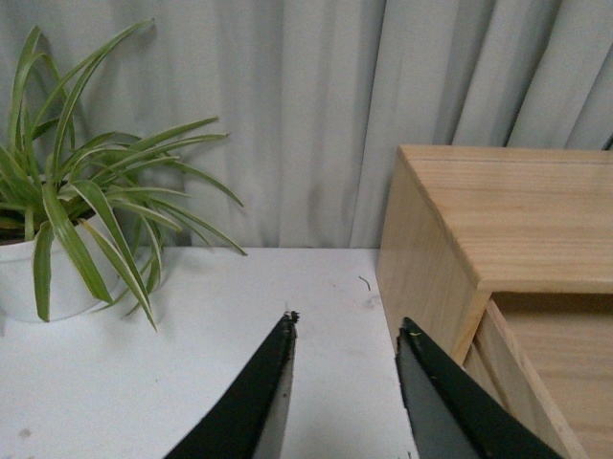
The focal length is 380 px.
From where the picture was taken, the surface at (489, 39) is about 43.7 centimeters away.
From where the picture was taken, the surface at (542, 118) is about 48.4 centimeters away.
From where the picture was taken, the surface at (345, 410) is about 39.1 centimeters away.
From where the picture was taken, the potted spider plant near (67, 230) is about 37.5 centimeters away.
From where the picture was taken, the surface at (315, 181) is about 55.5 centimeters away.
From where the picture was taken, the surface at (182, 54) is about 45.4 centimeters away.
